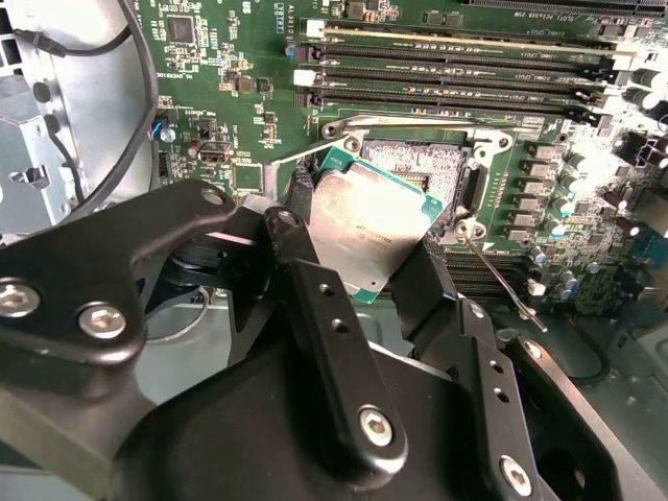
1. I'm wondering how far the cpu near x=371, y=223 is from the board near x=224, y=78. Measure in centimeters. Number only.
12.0
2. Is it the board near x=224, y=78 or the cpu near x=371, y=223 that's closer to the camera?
cpu
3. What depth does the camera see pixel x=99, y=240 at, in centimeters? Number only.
7.9
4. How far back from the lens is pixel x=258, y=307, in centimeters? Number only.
10.8
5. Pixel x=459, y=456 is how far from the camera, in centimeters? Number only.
7.5
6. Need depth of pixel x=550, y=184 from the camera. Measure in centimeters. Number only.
23.6
